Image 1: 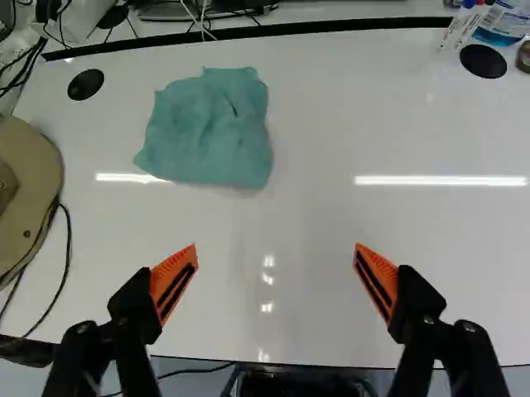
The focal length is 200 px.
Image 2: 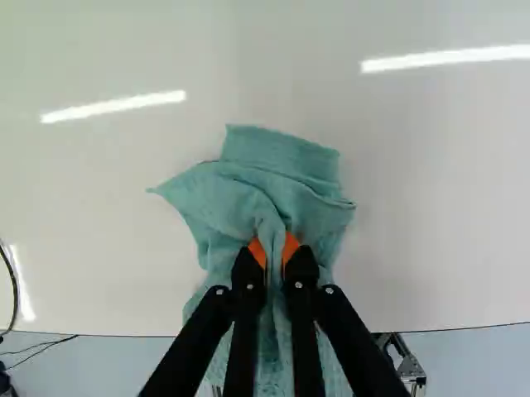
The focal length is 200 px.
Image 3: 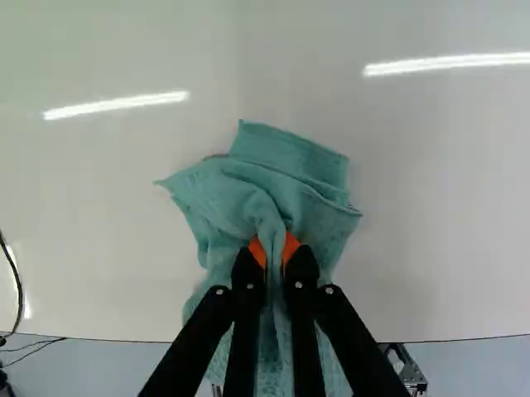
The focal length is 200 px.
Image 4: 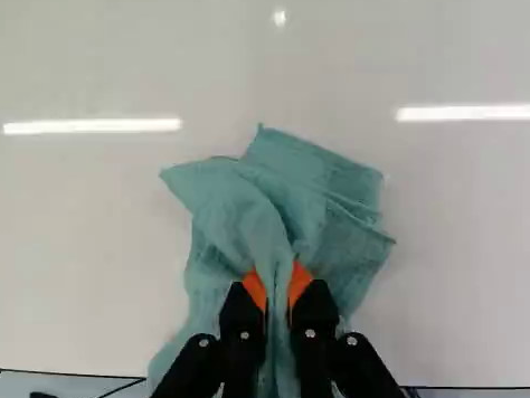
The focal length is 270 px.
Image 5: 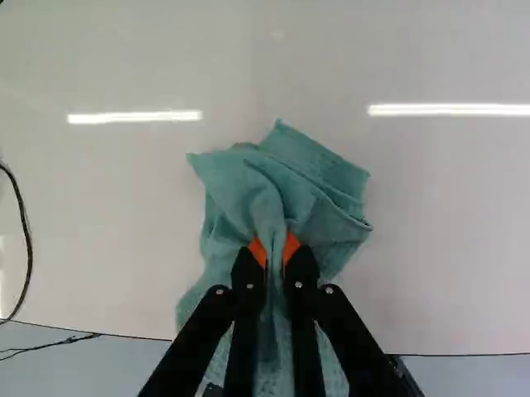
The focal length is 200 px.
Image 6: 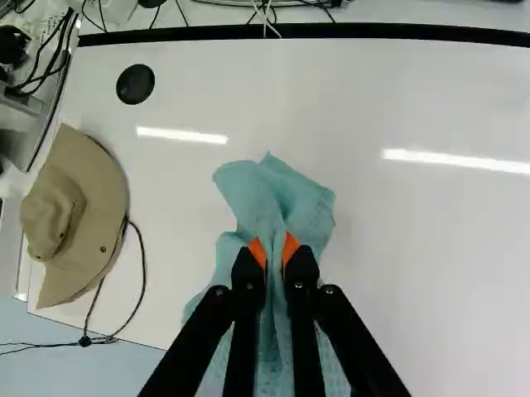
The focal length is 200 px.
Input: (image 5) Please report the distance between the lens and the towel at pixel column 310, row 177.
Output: 0.179 metres
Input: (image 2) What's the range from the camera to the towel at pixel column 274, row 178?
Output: 0.177 metres
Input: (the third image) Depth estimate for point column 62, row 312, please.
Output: 0.264 metres
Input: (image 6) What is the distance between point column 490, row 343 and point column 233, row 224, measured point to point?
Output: 0.441 metres
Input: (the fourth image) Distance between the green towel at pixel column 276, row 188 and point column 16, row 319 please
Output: 0.284 metres
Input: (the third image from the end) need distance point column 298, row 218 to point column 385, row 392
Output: 0.095 metres
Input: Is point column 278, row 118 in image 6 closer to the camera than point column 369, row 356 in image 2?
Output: no
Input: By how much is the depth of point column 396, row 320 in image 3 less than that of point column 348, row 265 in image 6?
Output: 0.117 metres
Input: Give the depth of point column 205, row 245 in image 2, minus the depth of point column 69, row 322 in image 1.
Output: -0.095 metres
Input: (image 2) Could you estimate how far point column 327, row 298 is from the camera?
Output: 0.119 metres
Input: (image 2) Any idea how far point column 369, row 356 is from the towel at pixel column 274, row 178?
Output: 0.136 metres
